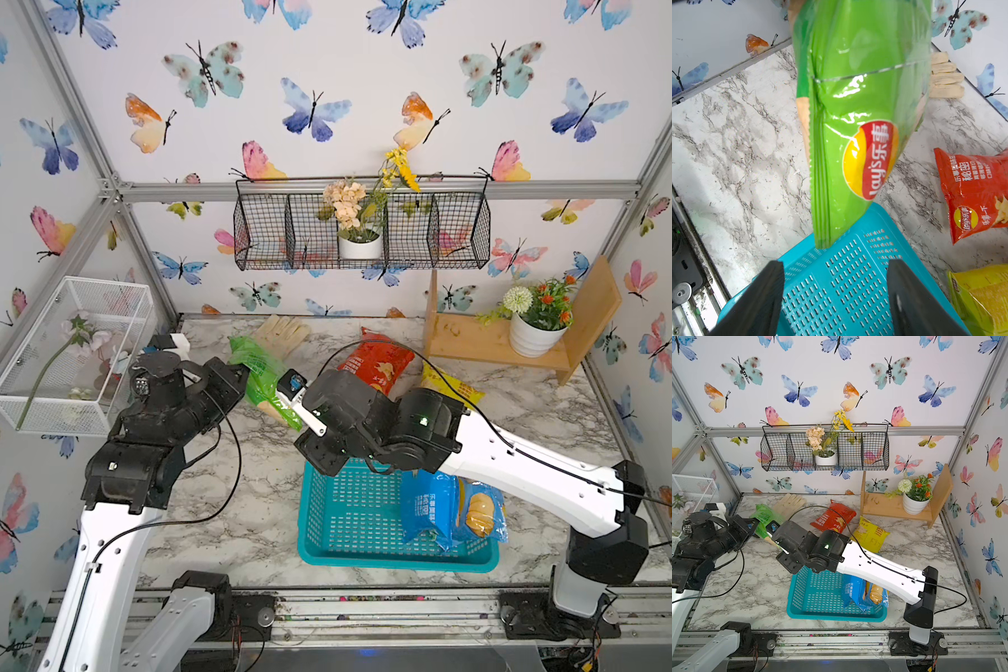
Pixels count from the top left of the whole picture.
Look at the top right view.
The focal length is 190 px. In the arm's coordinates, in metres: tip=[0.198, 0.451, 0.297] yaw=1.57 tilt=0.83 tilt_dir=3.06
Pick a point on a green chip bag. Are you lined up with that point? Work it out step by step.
Green chip bag: at (860, 82)
Going straight down, the gripper lands at: (818, 251)
Gap right in the picture ≈ 0.007 m
Gap up in the picture ≈ 0.072 m
Picture right, in the arm's axes = (cos(yaw), sin(yaw)) = (cos(1.57), sin(1.57)) = (0.001, 1.000)
Picture up, in the arm's axes = (-sin(yaw), cos(yaw)) = (-1.000, 0.001)
Move = gap right × picture right + gap up × picture up = 0.007 × (0.001, 1.000) + 0.072 × (-1.000, 0.001) = (-0.072, 0.007) m
Target = tip + move = (0.198, 0.451) + (-0.072, 0.007) = (0.126, 0.458) m
Distance to move = √((-0.072)² + 0.007²) = 0.072 m
Lined up (within 0.02 m)? 0.072 ≥ 0.02, so no
